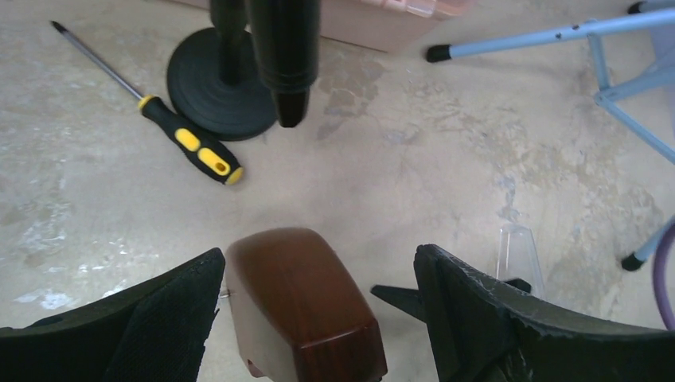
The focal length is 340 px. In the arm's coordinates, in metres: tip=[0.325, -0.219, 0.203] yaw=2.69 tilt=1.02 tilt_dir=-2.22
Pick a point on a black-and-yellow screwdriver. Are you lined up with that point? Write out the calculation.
Black-and-yellow screwdriver: pixel (191, 147)
Where the gripper would land if it went straight down: (306, 251)
Offset right in the picture ~ -0.075 m
Offset up in the picture ~ 0.085 m
Picture right, in the arm's axes = (cos(yaw), sin(yaw)) = (cos(2.69), sin(2.69)) = (-0.900, 0.436)
Picture up, in the arm's axes = (-sin(yaw), cos(yaw)) = (-0.436, -0.900)
Move = offset right * picture right + offset up * picture up = -0.075 * (-0.900, 0.436) + 0.085 * (-0.436, -0.900) = (0.030, -0.109) m
Goal = tip + move = (0.325, -0.219) + (0.030, -0.109) = (0.355, -0.328) m
Distance to move = sqrt(0.030**2 + (-0.109)**2) = 0.113 m
Lined up (within 0.02 m)? 0.113 >= 0.02, so no
